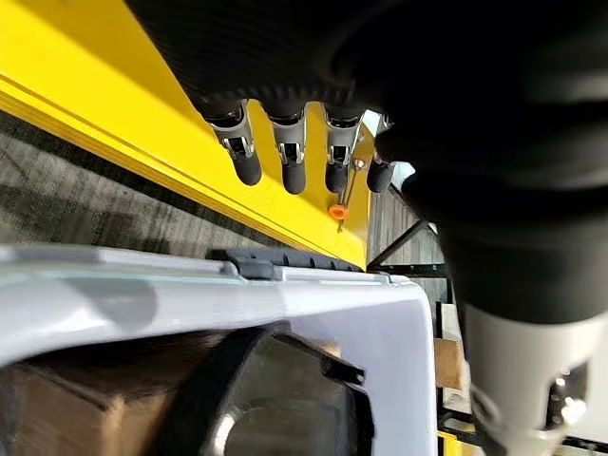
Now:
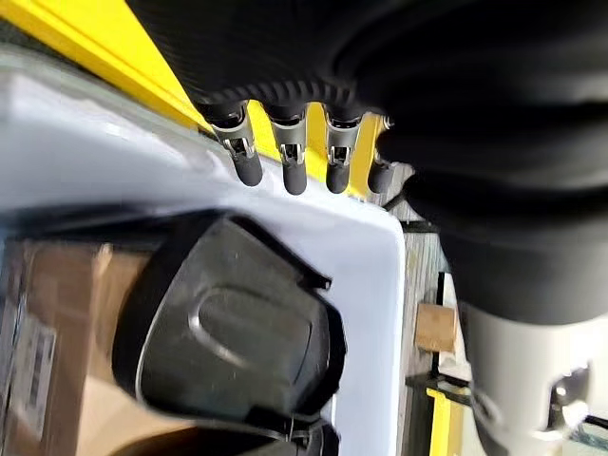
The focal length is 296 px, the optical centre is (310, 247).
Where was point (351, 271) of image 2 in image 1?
[371, 340]
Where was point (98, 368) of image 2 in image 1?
out of view
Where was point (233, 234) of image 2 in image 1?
[262, 347]
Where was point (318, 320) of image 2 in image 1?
[345, 406]
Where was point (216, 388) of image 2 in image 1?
out of view
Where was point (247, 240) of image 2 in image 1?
[275, 346]
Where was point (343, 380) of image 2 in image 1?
out of view
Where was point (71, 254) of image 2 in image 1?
[73, 404]
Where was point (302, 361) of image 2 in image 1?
out of view
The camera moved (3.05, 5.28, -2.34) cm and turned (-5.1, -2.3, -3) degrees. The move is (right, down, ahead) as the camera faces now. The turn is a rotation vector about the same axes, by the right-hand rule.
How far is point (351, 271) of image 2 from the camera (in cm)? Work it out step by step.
Same point in image 1: (371, 340)
Lens distortion: small
With the camera's turn undone = (371, 340) rotated by (5.1, 2.3, 3) degrees = (378, 316)
Disparity in y = 316 − 271 = 45 px
Pixels from centre = 316 − 247 = 69 px
Depth = (focal length × move down − pixels from centre × move ahead) ÷ disparity = (296 × 5.28 − 69 × (-2.34)) ÷ 45 = (1562.88 − (-161.46)) ÷ 45 = 1724.34 ÷ 45 = 38.3 cm
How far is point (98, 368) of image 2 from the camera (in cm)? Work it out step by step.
Same point in image 1: out of view, so can't triangulate
Estimated depth ≈ 16.7 cm
